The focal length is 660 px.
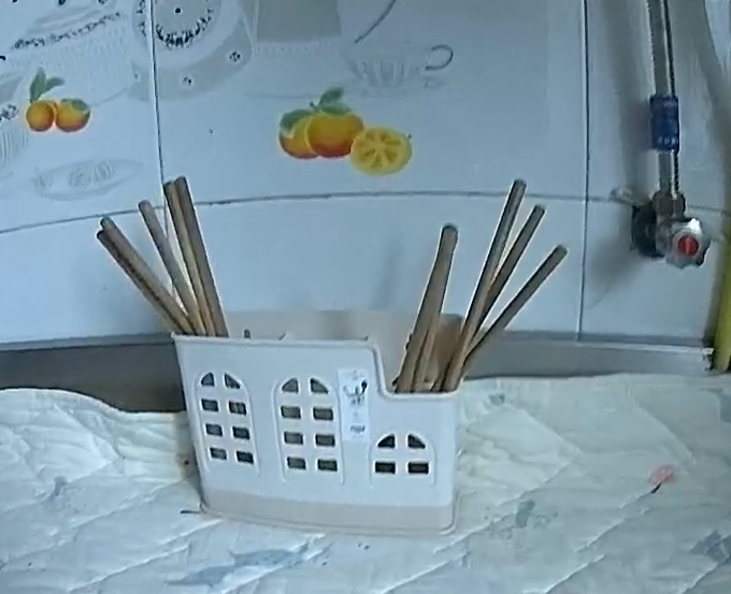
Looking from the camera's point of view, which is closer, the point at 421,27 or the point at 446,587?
the point at 446,587

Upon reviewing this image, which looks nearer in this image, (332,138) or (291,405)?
(291,405)

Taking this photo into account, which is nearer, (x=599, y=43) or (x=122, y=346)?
(x=599, y=43)

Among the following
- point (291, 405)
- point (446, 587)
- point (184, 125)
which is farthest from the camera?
point (184, 125)

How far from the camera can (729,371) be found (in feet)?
1.581

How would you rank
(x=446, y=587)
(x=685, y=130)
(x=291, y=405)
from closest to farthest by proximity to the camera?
(x=446, y=587) → (x=291, y=405) → (x=685, y=130)

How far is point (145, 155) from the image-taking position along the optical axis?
0.517m

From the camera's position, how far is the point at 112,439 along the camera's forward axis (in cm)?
53.5

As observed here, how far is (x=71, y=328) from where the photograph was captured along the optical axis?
0.562 metres

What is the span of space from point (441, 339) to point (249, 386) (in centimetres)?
13.3

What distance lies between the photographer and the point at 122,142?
51.6cm

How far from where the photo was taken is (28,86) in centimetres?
51.0

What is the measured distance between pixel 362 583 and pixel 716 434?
0.312 meters

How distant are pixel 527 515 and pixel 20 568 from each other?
1.224 ft

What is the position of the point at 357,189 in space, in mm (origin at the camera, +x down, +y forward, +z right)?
(-83, 508, -6)

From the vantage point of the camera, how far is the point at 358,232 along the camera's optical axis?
0.516m

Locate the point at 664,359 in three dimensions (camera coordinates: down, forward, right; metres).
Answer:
(0.040, 0.483, 0.235)

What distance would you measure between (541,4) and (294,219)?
10.05 inches

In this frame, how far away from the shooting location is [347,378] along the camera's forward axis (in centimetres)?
41.6

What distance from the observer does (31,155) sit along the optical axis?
52.5cm

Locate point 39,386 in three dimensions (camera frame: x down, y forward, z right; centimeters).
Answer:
(6.9, 55.0, -29.7)

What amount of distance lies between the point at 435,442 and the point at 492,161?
0.708 feet

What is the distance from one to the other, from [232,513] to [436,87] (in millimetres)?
354
